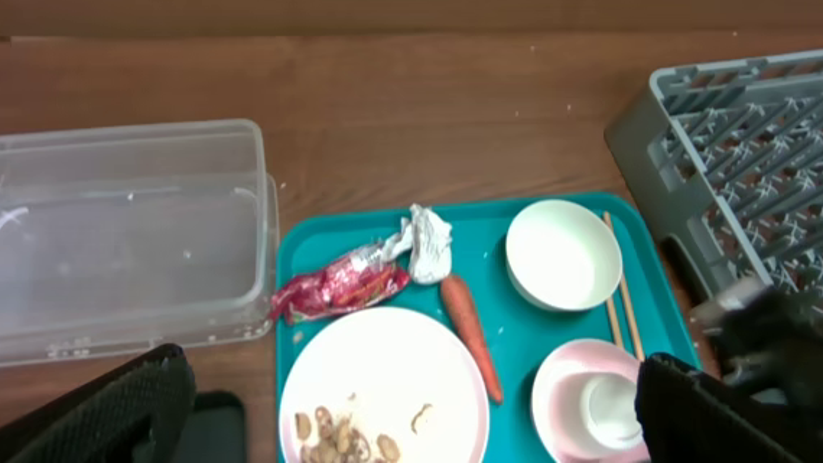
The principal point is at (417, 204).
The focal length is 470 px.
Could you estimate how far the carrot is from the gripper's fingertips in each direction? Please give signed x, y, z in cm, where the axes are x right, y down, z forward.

(3.9, 5.2, 37.4)

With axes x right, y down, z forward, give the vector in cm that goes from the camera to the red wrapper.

(-5.7, 7.8, 47.3)

